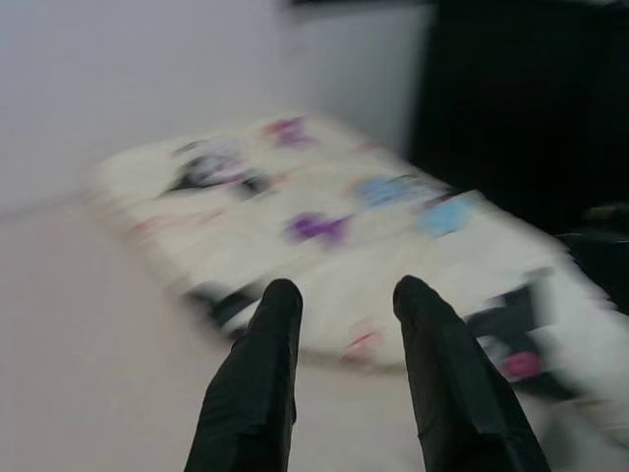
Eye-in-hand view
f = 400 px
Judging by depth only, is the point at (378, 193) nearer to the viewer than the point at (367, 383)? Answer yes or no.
no
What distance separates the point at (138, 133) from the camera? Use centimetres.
84.9
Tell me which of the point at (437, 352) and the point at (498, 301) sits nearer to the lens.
point at (437, 352)
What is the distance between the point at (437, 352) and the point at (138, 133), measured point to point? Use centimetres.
90.6
